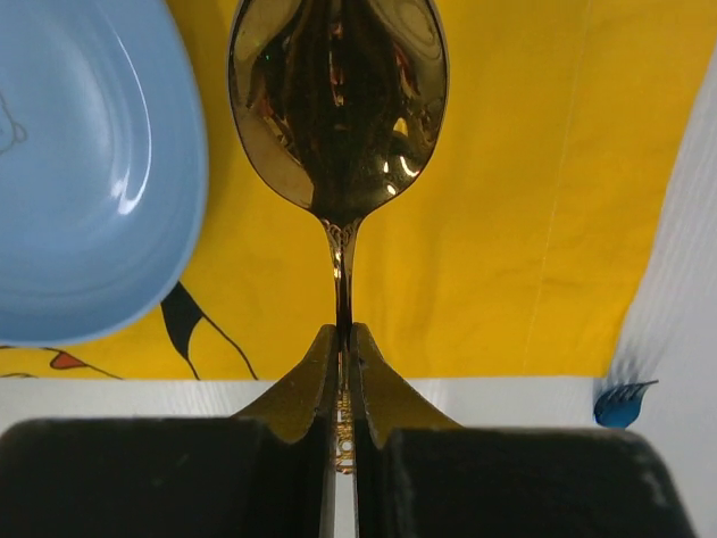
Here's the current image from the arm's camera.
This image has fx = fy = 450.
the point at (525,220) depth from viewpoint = 18.5 cm
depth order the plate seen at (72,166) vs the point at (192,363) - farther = the point at (192,363)
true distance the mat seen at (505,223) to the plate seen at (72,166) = 17.8 cm
